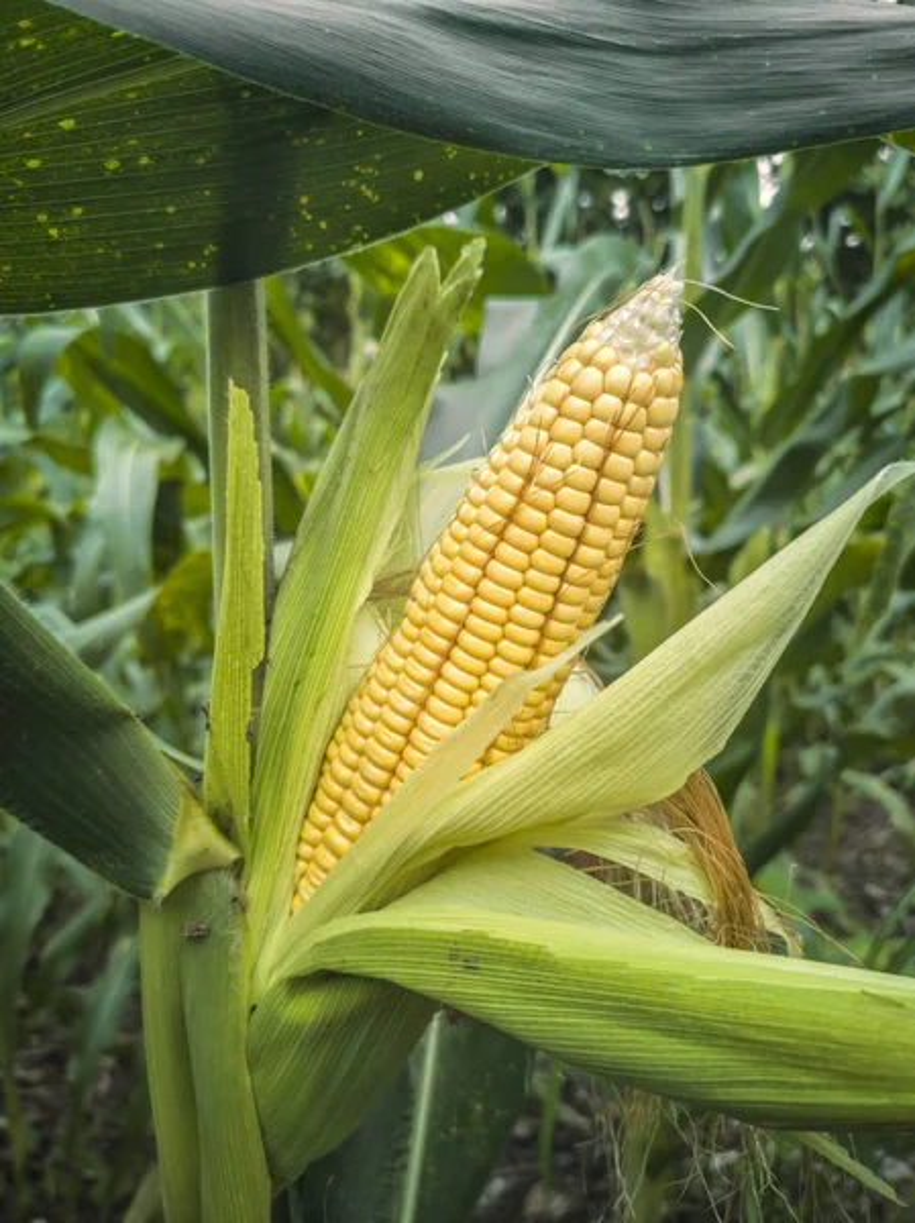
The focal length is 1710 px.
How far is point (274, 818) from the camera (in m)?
0.420
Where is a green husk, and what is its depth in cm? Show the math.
Position in the image: (345, 567)
Opposite edges: (259, 940), (431, 255)
Size in pixels = √((431 - 259)² + (940 - 255)²) = 706 px
Real size ≈ 17.5 cm
Depth = focal length × real size / size in pixels = 1710 × 17.5 / 706 = 42.4 cm
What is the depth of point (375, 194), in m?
0.401
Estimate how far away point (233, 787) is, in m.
0.409
